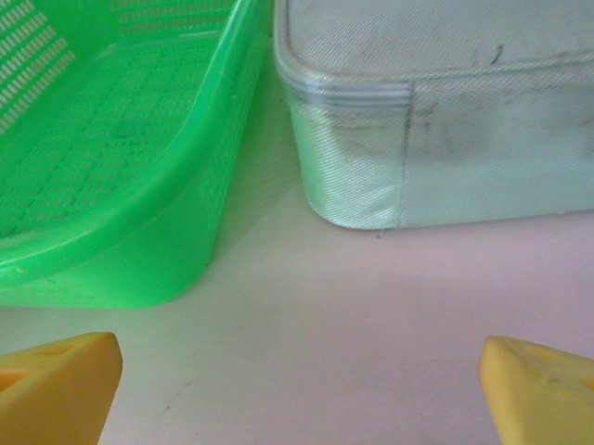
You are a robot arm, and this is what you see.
How far away does point (355, 316) sit from the point where this was shot?

172 mm

hey which is further back, point (590, 117) or point (297, 20)

point (297, 20)

Where along the depth axis is point (331, 176), counting from the camera?

174 mm

